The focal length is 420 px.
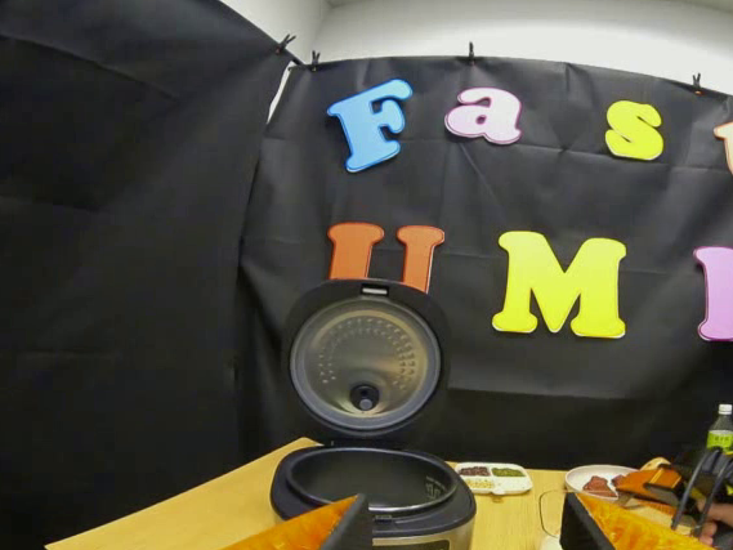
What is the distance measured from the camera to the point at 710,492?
0.20 metres

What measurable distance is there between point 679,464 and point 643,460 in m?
0.80

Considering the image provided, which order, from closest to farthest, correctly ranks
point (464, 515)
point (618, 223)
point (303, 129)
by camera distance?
point (464, 515) < point (618, 223) < point (303, 129)

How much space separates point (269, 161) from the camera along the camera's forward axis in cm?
122.6

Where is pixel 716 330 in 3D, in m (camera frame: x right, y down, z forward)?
(0.892, 0.141, 0.766)

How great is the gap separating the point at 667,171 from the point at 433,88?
78.7cm

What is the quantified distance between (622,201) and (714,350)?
545 millimetres

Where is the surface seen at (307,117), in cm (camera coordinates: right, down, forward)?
(-22.7, -58.4, 127.0)

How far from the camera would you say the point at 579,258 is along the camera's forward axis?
974 millimetres

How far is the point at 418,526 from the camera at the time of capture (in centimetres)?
31.6

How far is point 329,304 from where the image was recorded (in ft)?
1.69

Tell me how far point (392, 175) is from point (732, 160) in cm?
107.5

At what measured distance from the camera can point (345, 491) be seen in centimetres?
45.2

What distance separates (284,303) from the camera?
45.01 inches

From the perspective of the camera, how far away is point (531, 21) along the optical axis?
1.32 m

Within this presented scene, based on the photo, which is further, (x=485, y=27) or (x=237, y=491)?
(x=485, y=27)

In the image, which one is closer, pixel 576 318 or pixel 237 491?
pixel 237 491

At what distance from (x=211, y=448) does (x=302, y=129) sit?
110.5 cm

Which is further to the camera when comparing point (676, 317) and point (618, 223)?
point (618, 223)

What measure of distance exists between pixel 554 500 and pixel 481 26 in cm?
190.3

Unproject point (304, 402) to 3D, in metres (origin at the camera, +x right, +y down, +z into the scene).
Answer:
(-0.090, 0.188, 0.526)

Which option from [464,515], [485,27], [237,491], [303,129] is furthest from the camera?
[485,27]

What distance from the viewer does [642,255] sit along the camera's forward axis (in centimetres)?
91.2
